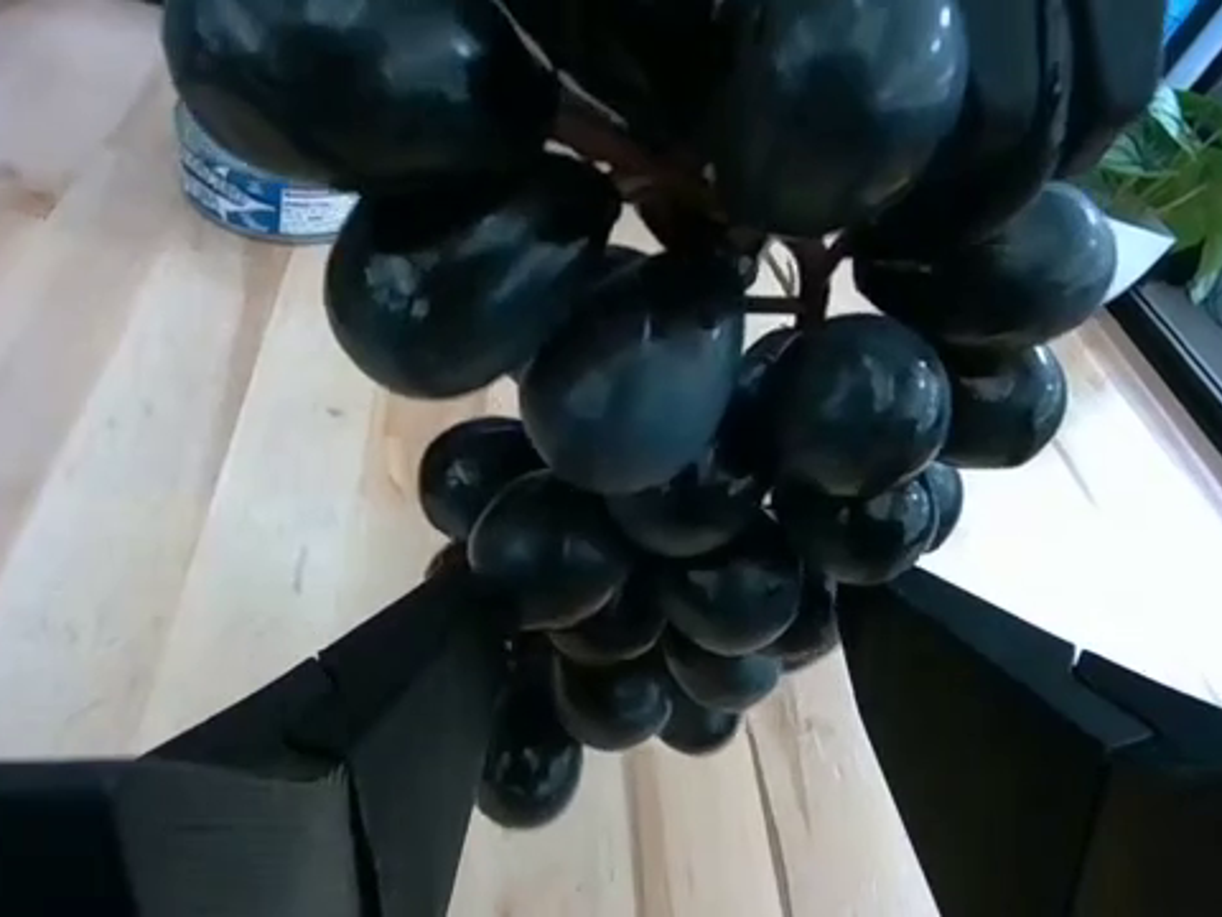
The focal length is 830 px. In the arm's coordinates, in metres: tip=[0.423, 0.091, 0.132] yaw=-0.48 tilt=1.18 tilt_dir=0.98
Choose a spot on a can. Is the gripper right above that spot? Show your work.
Can: pixel (271, 207)
Going straight down, the gripper lands at: (689, 591)
Error right in the image ≈ -0.127 m
Error up in the image ≈ 0.251 m
Image right, in the arm's axes = (cos(yaw), sin(yaw)) = (cos(-0.48), sin(-0.48)) = (0.887, -0.462)
Image up, in the arm's axes = (-sin(yaw), cos(yaw)) = (0.462, 0.887)
Move = error right × image right + error up × image up = -0.127 × (0.887, -0.462) + 0.251 × (0.462, 0.887) = (0.003, 0.281) m
Target = tip + move = (0.423, 0.091) + (0.003, 0.281) = (0.426, 0.372) m
Distance to move = √(0.003² + 0.281²) = 0.281 m
Lined up (within 0.02 m)? 0.281 ≥ 0.02, so no
